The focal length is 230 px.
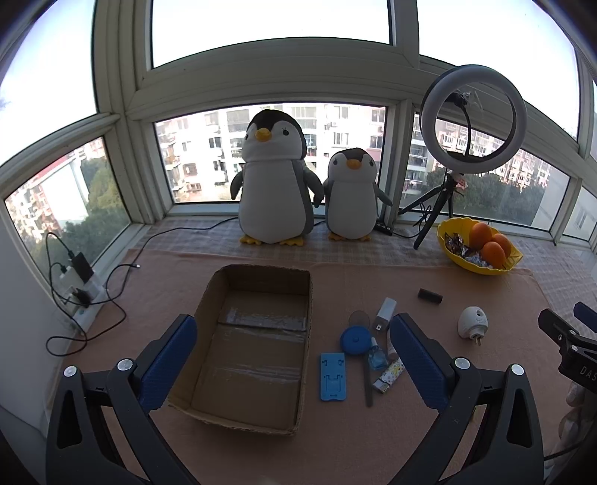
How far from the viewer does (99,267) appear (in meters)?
0.45

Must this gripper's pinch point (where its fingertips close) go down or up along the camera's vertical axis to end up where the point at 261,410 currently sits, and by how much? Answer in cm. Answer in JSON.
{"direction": "down", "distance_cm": 18.8}

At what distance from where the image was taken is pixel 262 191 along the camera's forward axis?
47.3 centimetres

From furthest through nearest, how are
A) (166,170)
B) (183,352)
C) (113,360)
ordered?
(166,170), (113,360), (183,352)

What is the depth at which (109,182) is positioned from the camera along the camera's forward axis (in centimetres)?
48.7

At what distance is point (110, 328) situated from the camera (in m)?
0.33

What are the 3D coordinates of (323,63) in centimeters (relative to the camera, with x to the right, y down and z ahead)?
(6.2, -37.4, 34.8)

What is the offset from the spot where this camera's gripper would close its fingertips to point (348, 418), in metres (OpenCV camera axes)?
(0.076, 0.198, 0.110)

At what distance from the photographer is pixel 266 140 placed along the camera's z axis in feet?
1.35

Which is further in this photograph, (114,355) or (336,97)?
(336,97)

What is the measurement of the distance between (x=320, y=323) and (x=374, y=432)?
8.04 inches

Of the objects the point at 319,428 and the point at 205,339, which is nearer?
the point at 319,428

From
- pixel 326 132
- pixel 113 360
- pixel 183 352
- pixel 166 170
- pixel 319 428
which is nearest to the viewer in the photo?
pixel 183 352

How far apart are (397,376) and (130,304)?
0.53 metres

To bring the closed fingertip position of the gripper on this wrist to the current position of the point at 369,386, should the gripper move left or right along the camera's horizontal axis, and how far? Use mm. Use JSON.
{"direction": "right", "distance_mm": 112}

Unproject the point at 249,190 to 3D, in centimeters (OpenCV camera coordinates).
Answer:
(-9.6, -12.6, 48.2)

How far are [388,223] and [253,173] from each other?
1.217 ft

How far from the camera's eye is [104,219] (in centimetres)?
49.0

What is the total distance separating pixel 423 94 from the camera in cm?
34.8

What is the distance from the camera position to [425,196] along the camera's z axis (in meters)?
0.50

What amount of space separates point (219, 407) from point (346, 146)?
598 millimetres

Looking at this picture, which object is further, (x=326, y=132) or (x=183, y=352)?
(x=326, y=132)

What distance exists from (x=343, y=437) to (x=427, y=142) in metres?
0.51

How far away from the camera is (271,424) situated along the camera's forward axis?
0.773 ft

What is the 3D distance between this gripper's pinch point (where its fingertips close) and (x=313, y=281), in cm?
31.7

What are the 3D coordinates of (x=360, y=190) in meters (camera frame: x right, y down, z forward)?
(0.145, -0.124, 0.465)

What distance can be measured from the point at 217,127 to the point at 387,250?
0.54m
